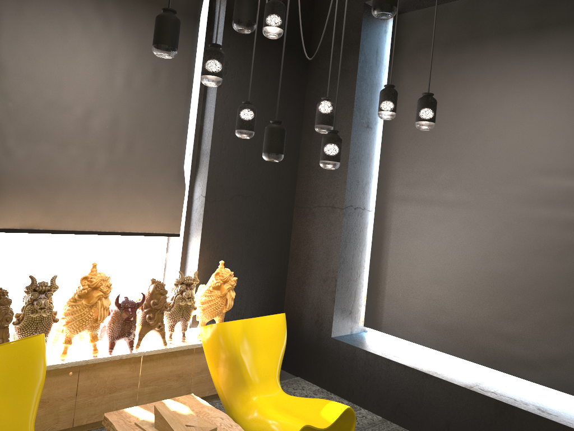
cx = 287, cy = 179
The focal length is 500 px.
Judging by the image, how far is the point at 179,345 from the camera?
12.7ft

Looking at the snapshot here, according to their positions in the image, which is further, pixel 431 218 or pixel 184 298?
pixel 431 218

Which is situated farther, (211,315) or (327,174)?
(327,174)

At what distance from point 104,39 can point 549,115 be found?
3557 mm

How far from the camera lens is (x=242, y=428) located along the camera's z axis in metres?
3.26

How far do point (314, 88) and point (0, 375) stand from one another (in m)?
3.72

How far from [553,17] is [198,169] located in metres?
3.20

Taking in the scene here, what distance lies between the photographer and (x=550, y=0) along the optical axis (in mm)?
3910

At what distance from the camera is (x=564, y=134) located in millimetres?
3734

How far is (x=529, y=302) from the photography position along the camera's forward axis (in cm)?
379

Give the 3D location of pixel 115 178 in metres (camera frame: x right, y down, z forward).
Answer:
(-1.42, -0.01, 4.10)

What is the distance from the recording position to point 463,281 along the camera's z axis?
420cm

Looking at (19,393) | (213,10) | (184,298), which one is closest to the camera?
(19,393)

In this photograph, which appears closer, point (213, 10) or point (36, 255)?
point (36, 255)

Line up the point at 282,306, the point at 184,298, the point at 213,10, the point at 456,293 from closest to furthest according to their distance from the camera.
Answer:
the point at 184,298, the point at 456,293, the point at 213,10, the point at 282,306

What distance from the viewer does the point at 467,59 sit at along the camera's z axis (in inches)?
172

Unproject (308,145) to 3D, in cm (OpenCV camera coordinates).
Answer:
(22, -36, 514)

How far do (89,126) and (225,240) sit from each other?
5.09ft

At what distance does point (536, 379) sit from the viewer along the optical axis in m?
3.71

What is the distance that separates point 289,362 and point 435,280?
1.72 m

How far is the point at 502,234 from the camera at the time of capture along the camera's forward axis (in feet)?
13.1

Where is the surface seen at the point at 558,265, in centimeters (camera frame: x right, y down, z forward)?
(201, 64, 368)

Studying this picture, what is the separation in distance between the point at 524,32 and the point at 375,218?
210cm
